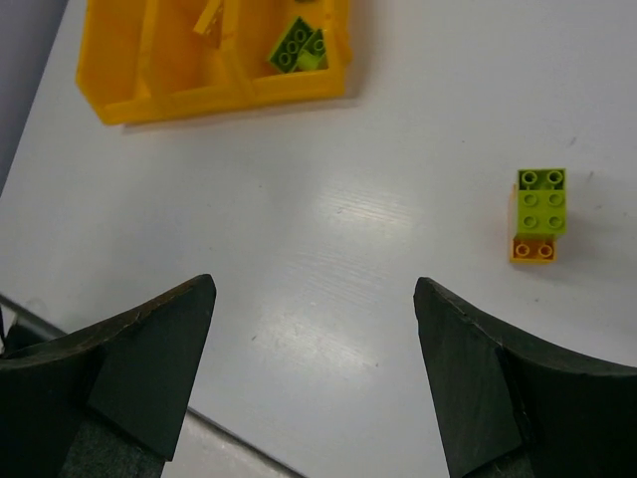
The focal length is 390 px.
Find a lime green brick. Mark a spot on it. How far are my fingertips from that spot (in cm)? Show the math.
Where the fingertips would meet: pixel (312, 285), depth: about 14.9 cm
Lime green brick: pixel (540, 206), depth: about 27.4 cm
Forward = object depth - fingertip depth = 27.4 - 14.9 = 12.5 cm
Right of the fingertips: about 15.7 cm
Down from the fingertips: about -4.0 cm
Distance = sqrt(forward^2 + right^2 + down^2) = sqrt(12.5^2 + 15.7^2 + (-4.0)^2) = 20.5 cm
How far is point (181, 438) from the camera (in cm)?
46.4
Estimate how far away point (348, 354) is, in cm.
40.6
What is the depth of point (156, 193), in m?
0.534
